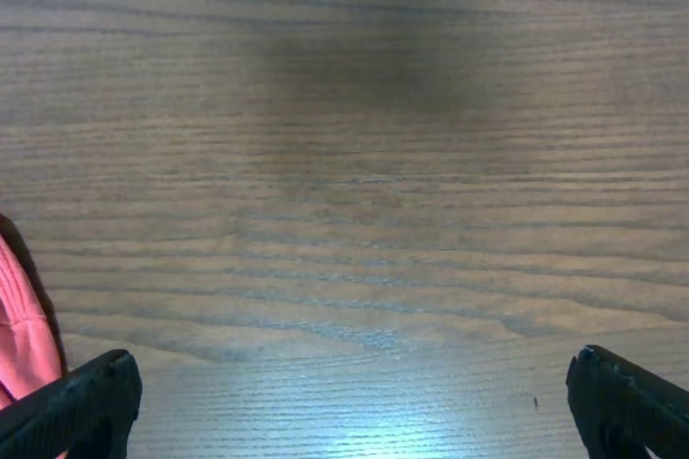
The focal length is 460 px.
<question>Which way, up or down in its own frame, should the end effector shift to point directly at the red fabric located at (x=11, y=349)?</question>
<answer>The gripper should go down.</answer>
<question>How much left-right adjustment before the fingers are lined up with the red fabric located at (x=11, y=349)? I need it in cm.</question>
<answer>Roughly 18.1 cm left.</answer>
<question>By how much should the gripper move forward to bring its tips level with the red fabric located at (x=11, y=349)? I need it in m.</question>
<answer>0.111 m along the approach axis.</answer>
